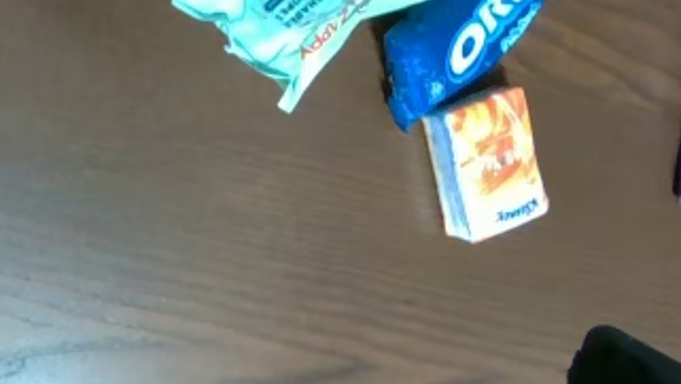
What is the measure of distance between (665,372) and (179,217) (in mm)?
280

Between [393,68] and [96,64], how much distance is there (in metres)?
0.148

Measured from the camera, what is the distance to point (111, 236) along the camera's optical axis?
12.85 inches

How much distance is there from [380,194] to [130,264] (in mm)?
140

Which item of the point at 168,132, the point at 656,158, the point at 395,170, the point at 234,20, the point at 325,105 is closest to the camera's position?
the point at 234,20

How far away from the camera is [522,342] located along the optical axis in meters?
0.443

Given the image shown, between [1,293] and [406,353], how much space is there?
0.727 ft

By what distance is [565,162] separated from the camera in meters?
0.440

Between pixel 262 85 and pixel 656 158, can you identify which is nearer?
pixel 262 85

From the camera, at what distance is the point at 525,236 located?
43.4 cm

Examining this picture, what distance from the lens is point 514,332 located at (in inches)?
17.30

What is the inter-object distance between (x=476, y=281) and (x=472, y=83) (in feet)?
0.376

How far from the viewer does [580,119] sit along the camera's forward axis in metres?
0.441

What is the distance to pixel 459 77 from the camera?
1.200 feet

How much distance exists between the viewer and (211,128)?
1.117 feet

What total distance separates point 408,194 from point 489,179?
0.144 feet

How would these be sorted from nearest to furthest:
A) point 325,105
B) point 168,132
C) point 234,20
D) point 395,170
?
point 234,20, point 168,132, point 325,105, point 395,170

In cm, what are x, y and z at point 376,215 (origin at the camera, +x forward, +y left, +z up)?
(38.8, -1.8, -1.2)

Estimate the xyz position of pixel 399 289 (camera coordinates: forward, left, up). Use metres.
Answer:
(0.401, -0.031, -0.053)

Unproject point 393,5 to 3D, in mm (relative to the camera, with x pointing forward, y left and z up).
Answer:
(330, -25, 90)

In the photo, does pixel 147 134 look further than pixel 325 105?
No

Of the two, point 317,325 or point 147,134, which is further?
point 317,325

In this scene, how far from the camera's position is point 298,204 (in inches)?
14.44
